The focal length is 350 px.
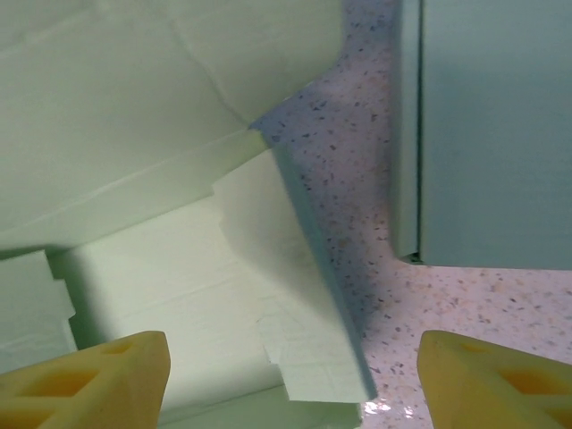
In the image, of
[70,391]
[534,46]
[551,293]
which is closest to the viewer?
[70,391]

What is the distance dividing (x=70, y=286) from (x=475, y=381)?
0.195 meters

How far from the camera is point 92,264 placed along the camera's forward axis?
0.606 ft

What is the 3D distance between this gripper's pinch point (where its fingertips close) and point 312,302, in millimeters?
37

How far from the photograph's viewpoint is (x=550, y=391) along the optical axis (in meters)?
0.065

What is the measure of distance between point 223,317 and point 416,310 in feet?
0.307

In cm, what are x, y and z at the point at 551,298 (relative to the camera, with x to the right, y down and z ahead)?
(11.8, 3.6, 15.4)

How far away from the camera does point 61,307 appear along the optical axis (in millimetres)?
175

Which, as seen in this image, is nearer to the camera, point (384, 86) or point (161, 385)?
point (161, 385)

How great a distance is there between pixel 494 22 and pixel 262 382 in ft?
0.584

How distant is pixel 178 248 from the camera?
17.8cm

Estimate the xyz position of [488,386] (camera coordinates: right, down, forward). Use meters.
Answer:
(0.036, 0.030, 0.062)

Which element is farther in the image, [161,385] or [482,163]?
[482,163]

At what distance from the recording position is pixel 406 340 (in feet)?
0.537

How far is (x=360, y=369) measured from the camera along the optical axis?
0.125m

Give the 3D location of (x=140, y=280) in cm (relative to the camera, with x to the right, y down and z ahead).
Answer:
(-7.6, 3.2, 18.1)

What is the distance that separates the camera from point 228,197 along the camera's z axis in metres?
0.139

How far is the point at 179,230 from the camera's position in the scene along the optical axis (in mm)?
177

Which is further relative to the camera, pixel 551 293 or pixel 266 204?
pixel 551 293

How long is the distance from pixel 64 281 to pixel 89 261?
0.019 metres

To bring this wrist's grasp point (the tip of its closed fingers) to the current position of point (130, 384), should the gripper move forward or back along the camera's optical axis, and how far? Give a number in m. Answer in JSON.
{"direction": "back", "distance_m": 0.019}

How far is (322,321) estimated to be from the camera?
12.8cm

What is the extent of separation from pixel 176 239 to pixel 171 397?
8.3 centimetres

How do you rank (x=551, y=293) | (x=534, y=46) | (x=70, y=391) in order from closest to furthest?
(x=70, y=391) → (x=534, y=46) → (x=551, y=293)

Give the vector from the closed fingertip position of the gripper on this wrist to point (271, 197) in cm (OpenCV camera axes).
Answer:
(-0.7, -4.2, 3.4)

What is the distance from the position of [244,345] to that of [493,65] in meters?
0.157

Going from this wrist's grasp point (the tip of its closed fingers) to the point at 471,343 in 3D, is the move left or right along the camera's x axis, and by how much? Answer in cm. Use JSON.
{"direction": "right", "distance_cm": 4.1}
